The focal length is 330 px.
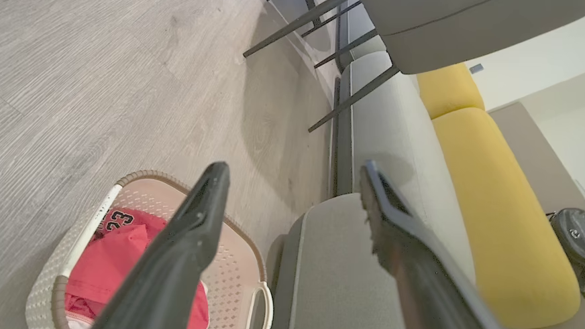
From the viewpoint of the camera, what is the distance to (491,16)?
0.801 metres

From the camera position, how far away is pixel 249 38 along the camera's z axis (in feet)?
3.646

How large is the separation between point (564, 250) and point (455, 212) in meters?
0.668

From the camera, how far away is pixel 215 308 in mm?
570

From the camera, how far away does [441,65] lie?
1.015m

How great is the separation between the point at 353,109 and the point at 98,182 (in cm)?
110.6

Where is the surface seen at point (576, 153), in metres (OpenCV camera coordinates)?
(1.745, -0.060, 1.909)

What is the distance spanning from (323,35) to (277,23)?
0.515 metres

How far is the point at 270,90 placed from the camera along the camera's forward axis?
1.114m

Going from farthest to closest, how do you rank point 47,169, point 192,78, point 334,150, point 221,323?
1. point 334,150
2. point 192,78
3. point 221,323
4. point 47,169

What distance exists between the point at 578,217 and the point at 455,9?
1.323 metres

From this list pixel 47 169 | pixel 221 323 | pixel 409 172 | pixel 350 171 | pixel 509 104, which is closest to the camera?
pixel 47 169

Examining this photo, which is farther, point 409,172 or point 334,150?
point 334,150

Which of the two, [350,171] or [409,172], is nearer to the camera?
[409,172]

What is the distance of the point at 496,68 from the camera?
2.334 m

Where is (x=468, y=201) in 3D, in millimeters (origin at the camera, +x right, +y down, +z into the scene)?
(874, 181, 1614)

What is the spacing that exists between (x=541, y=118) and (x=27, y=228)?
269.7cm

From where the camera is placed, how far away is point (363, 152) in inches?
47.87

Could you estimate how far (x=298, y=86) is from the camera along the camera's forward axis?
131.4cm

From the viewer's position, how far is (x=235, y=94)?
0.938 metres

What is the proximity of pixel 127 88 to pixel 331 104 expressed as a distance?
105.8 cm

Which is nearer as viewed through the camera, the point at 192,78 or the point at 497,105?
the point at 192,78

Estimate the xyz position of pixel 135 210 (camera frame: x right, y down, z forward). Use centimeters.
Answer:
(-24.3, 7.0, 52.0)
